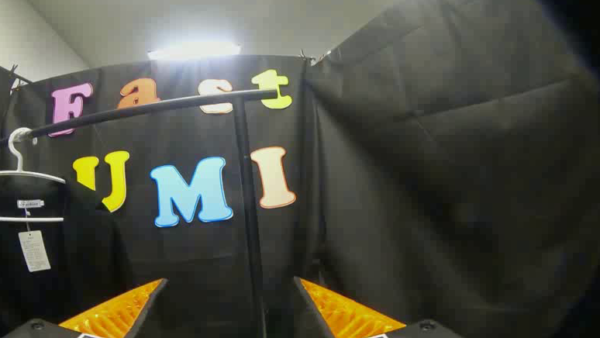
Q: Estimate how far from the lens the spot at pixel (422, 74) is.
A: 68.4 cm
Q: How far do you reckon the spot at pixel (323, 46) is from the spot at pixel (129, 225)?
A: 336.1 cm
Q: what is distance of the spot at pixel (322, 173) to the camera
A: 109.6 cm
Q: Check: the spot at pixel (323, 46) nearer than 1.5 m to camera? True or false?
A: false
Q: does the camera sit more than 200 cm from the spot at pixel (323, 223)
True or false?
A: false
